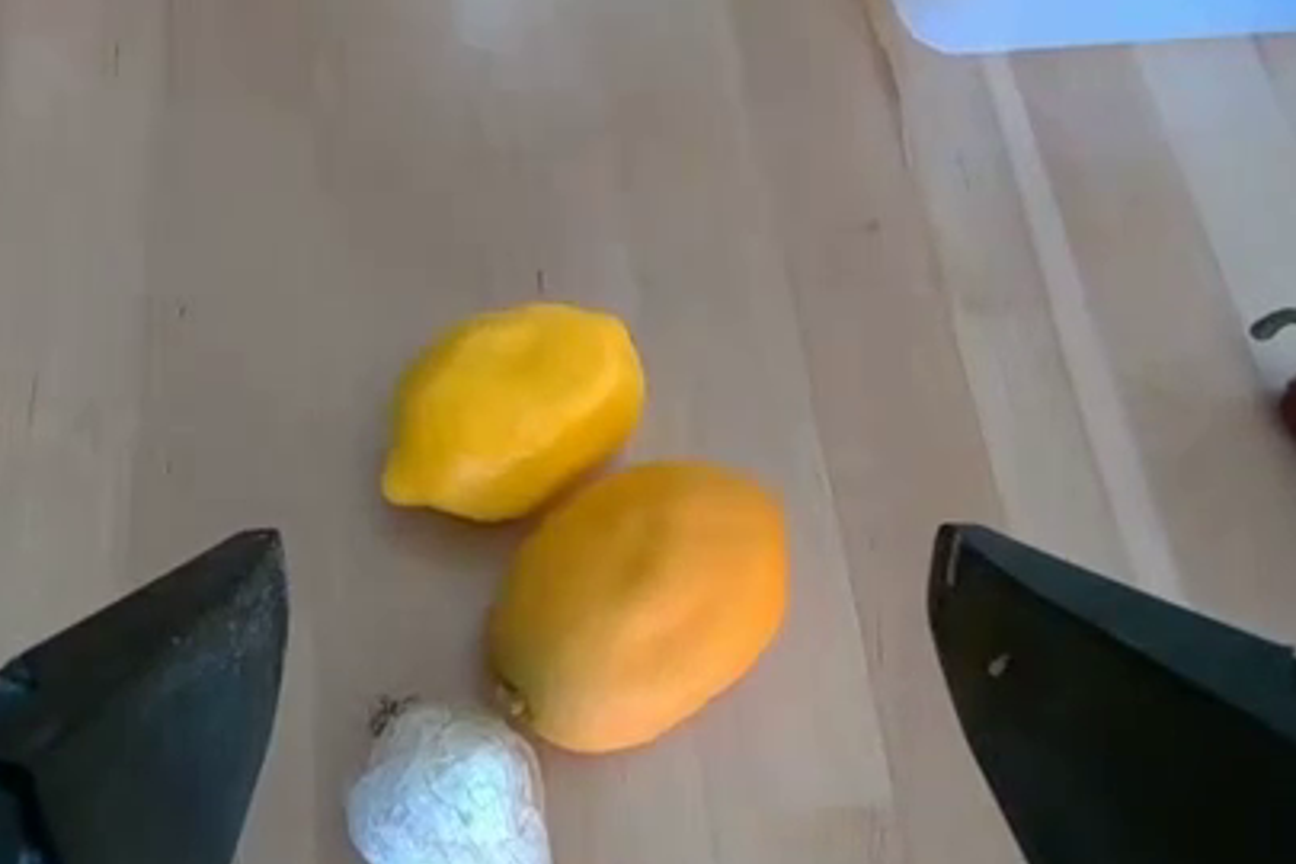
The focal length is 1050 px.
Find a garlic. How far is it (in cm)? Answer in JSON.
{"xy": [449, 795], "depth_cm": 21.0}
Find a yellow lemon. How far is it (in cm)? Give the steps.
Pixel: (520, 395)
Edges: (397, 390), (627, 432)
Size in pixels = √((627 - 397)² + (432 - 390)²) = 234 px
Physical size ≈ 5.6 cm
Distance = focal length × physical size / size in pixels = 1050 × 5.6 / 234 = 25.1 cm
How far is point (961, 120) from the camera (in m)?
0.340
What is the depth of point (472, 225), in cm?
30.9
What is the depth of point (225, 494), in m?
0.270
